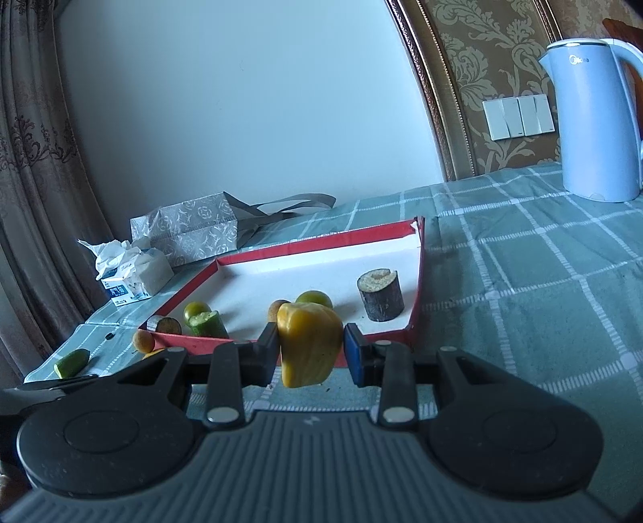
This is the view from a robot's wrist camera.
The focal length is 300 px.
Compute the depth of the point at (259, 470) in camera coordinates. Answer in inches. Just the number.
1.6
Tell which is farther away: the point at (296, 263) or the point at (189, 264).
point at (189, 264)
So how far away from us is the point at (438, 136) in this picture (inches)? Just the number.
21.8
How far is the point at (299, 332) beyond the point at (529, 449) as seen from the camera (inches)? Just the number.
3.4
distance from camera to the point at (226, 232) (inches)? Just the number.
22.1
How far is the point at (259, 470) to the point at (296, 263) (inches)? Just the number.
14.4
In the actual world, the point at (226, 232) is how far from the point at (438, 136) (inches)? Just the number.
18.8
